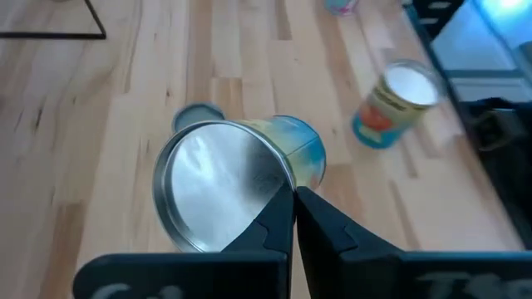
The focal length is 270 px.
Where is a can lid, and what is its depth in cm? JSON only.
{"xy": [198, 111], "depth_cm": 32.8}
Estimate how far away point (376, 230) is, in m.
0.32
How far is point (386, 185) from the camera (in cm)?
34.6
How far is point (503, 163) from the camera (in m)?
0.35
